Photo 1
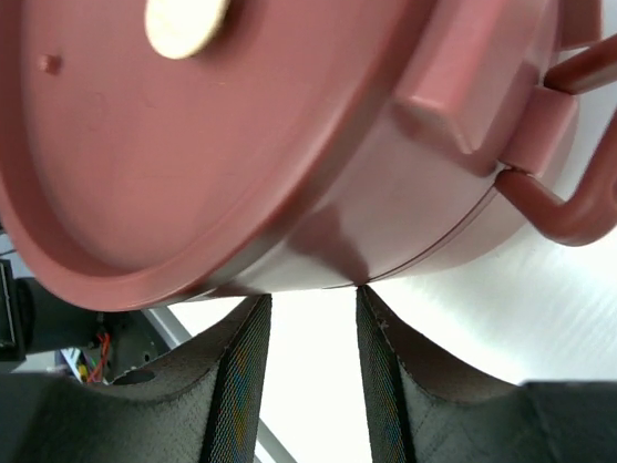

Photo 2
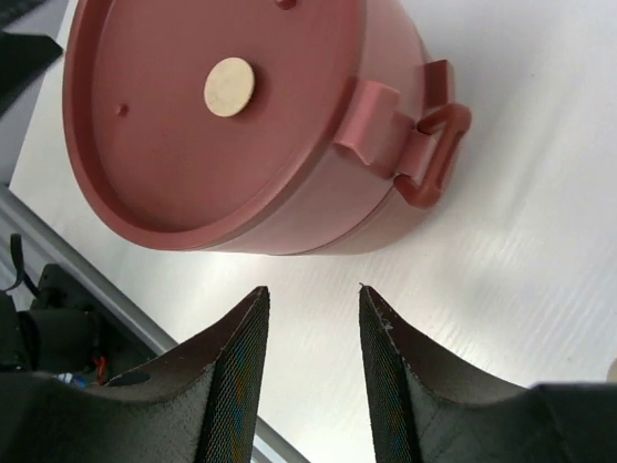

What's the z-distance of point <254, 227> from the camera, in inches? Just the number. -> 5.8
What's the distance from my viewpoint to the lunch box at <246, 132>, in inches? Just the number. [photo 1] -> 2.9
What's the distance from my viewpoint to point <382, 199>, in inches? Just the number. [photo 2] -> 7.5
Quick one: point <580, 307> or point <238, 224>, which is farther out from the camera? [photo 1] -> point <580, 307>
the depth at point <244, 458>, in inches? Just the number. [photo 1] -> 4.0
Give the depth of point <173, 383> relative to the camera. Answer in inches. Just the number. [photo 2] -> 2.9
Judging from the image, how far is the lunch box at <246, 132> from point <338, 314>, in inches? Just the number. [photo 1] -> 7.4
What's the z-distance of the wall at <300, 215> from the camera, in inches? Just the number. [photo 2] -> 6.1
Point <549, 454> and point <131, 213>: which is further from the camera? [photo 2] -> point <131, 213>
